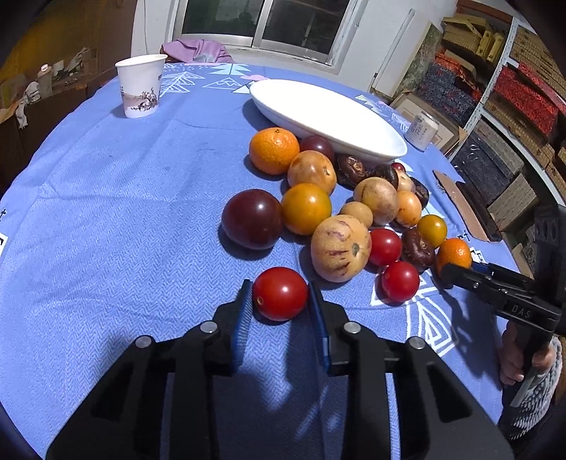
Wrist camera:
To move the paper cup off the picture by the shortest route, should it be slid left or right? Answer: left
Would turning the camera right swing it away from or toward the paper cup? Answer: away from
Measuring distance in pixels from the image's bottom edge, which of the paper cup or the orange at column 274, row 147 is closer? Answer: the orange
